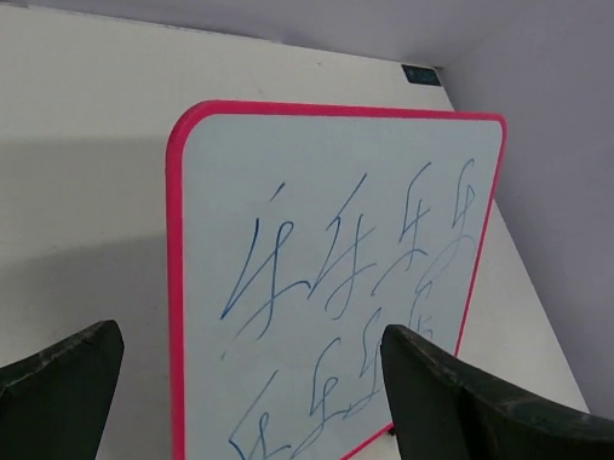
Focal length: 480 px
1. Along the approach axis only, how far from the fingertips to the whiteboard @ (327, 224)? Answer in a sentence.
The remaining forward travel before the fingers are even with the whiteboard is 5.0 inches.
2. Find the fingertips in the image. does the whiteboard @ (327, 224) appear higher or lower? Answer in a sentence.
The whiteboard @ (327, 224) is higher in the image.
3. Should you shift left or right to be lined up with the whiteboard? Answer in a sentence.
To reach the whiteboard, the hand has to go right.
